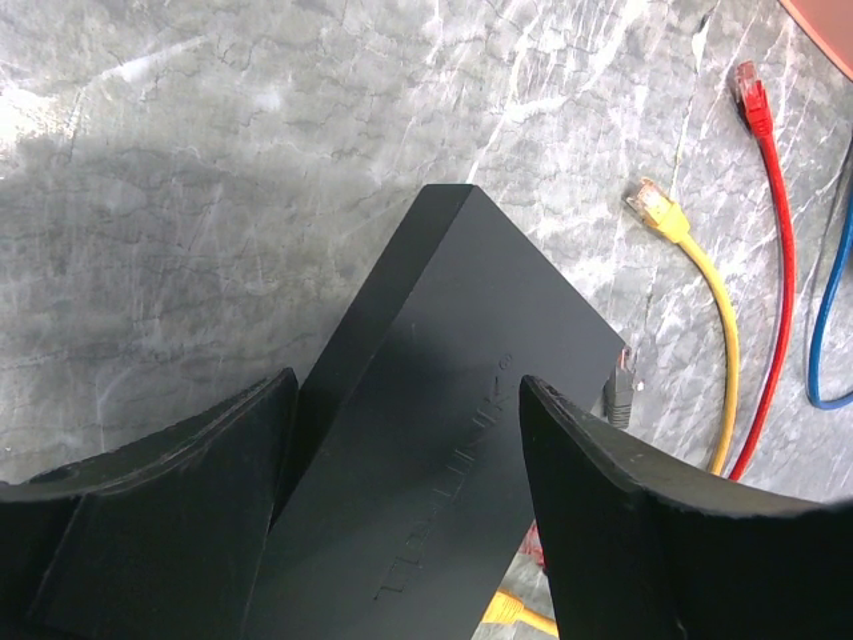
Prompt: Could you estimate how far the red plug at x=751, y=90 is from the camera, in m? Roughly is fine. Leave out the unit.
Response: 0.25

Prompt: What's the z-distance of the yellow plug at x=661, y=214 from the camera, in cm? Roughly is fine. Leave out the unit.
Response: 23

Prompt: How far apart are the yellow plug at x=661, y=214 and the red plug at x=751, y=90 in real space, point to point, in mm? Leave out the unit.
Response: 91

